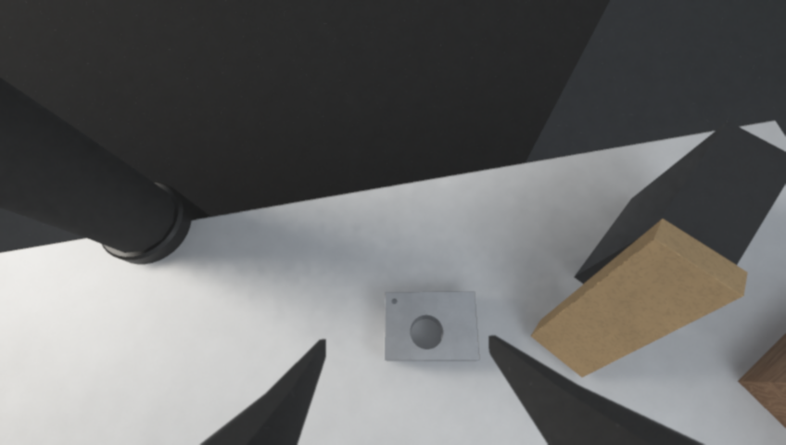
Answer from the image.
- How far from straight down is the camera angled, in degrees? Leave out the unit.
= 22
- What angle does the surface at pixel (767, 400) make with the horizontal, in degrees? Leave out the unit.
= 90
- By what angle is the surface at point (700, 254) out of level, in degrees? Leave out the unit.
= 22
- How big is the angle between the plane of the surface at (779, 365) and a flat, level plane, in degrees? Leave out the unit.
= 90
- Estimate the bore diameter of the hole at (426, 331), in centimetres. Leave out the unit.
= 2.9
